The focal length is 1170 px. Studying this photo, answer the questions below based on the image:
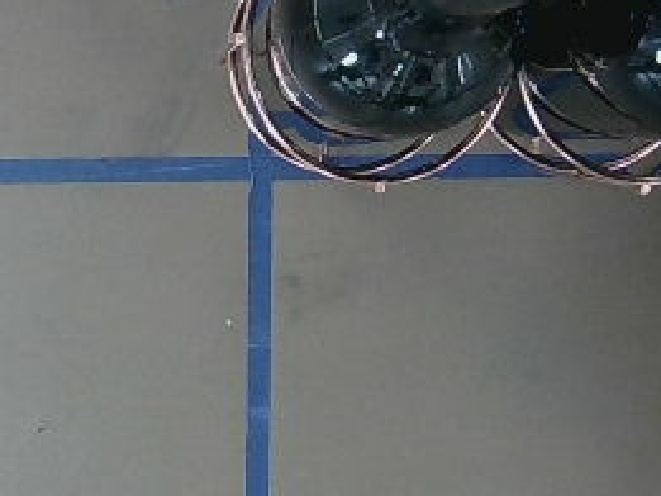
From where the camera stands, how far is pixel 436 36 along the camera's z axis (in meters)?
0.305

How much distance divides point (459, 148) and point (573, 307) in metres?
0.148

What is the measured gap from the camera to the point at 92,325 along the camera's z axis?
48.2cm

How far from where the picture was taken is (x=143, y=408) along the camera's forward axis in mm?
489

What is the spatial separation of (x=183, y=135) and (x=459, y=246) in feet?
0.408

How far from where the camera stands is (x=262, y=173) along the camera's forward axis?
19.06 inches

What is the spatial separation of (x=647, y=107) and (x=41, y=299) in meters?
0.256

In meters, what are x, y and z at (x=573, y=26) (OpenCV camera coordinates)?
(0.070, -0.064, 0.352)

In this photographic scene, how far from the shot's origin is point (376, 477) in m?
0.507

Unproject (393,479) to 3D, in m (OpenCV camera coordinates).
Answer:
(0.027, 0.100, 0.509)

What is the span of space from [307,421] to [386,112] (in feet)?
0.677

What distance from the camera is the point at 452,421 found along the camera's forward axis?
1.670 feet

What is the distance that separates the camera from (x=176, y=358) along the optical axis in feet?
1.604

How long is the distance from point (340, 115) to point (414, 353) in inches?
7.46

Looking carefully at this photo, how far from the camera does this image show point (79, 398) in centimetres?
48.5

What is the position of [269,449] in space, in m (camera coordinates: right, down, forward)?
(-0.026, 0.086, 0.499)

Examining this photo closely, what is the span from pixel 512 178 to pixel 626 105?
0.156 meters

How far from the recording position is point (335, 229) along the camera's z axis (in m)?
0.491
